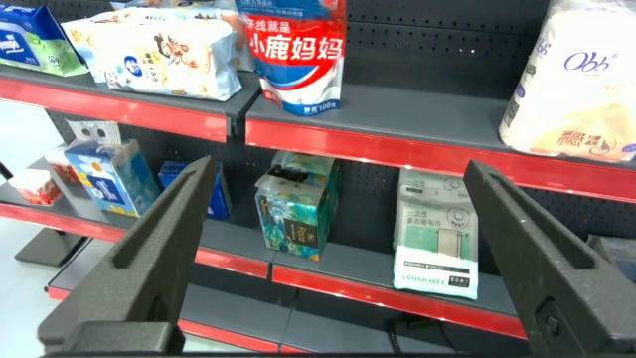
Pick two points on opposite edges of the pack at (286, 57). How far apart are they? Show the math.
Real size ≈ 12.5 cm
Opposite edges: (254, 57), (343, 57)
Size in pixels = 343 - 254 = 89 px
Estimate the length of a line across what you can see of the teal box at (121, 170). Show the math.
Real size ≈ 15.7 cm
Opposite edges: (88, 192), (143, 157)
Size in pixels = √((143 - 88)² + (192 - 157)²) = 65 px
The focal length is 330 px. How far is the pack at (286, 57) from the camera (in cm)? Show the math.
Depth = focal length × real size / size in pixels = 330 × 12.5 / 89 = 46.3 cm
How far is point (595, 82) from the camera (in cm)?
35.1
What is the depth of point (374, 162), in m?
0.466
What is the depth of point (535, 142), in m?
0.411
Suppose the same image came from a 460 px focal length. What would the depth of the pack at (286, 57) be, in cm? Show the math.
Depth = focal length × real size / size in pixels = 460 × 12.5 / 89 = 64.6 cm
